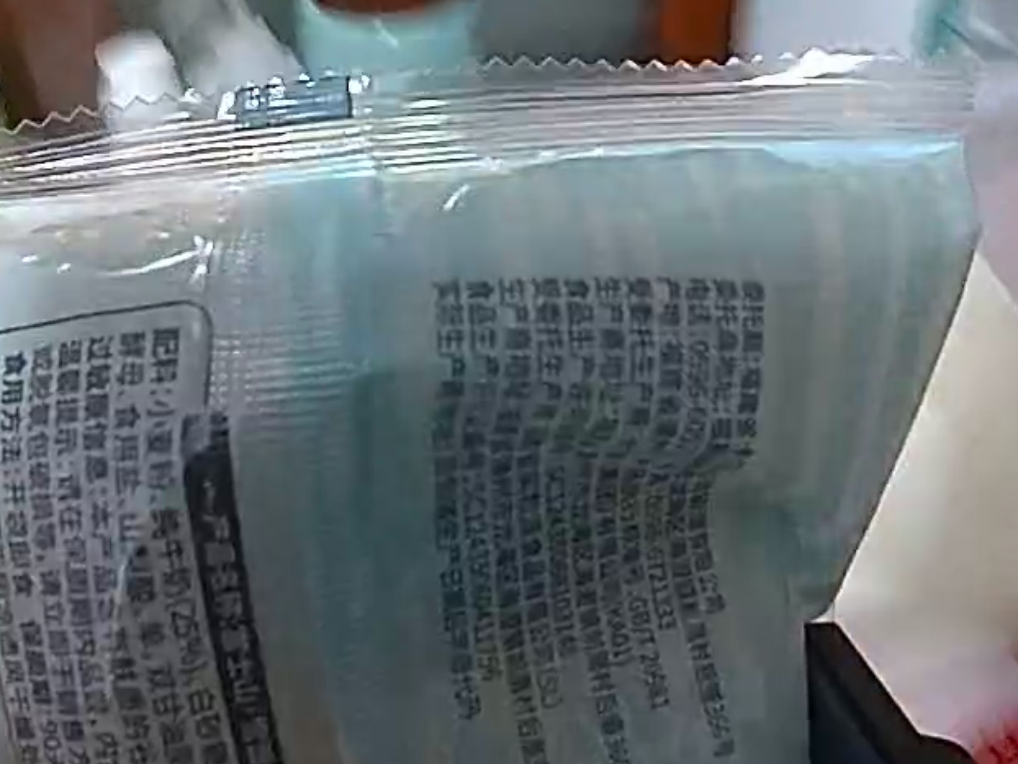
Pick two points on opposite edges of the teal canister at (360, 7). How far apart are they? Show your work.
Real span ≈ 9.5 cm
Edges: (297, 11), (475, 1)
Span in pixels = √((475 − 297)² + (11 − 1)²) = 178 px
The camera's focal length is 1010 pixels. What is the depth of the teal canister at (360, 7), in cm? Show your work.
Depth = focal length × real span / span in pixels = 1010 × 9.5 / 178 = 53.9 cm
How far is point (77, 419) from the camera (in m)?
0.084
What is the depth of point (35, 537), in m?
0.084
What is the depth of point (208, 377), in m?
0.085
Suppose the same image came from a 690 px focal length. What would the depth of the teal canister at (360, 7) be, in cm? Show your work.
Depth = focal length × real span / span in pixels = 690 × 9.5 / 178 = 36.8 cm
